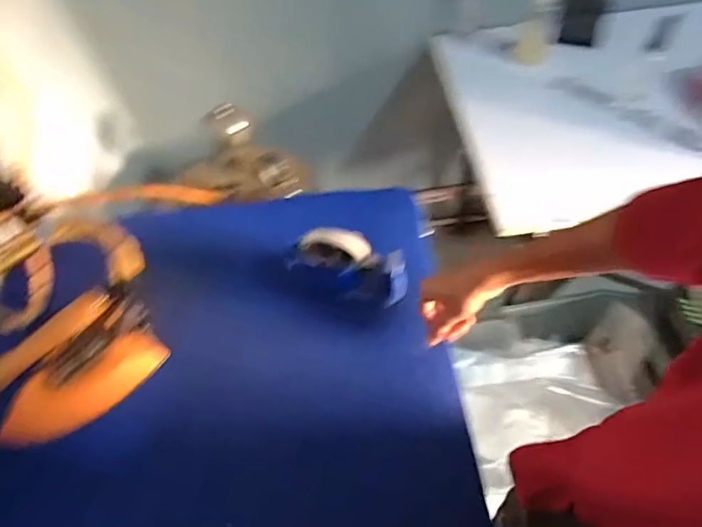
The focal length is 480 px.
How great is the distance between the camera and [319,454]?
658mm

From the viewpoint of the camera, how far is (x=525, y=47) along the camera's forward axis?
3.728 ft

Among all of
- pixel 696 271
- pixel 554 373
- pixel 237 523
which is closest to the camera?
pixel 696 271

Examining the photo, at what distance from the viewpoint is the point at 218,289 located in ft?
2.25

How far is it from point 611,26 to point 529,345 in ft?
2.67

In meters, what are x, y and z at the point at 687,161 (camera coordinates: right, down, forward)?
(0.651, -0.198, 0.939)

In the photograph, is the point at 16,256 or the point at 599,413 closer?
the point at 16,256

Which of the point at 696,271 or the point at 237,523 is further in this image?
the point at 237,523

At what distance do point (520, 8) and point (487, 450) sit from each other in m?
1.01

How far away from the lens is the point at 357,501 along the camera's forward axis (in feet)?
2.08

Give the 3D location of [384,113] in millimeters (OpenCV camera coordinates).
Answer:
(80, -362, 1171)

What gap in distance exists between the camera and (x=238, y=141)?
1026 millimetres

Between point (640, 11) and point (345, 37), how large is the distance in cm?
71.3

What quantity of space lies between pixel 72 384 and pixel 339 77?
978mm

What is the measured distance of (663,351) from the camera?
1044mm

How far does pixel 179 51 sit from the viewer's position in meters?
1.15

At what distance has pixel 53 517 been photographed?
56.5cm

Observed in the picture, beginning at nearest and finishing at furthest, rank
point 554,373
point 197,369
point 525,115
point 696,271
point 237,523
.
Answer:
point 696,271, point 237,523, point 197,369, point 525,115, point 554,373

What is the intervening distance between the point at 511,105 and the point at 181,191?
2.267ft

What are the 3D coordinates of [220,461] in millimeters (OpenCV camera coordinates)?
(-173, 263, 642)

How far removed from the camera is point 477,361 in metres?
1.28

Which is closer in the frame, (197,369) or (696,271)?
(696,271)

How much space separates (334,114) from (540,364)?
89.7 centimetres
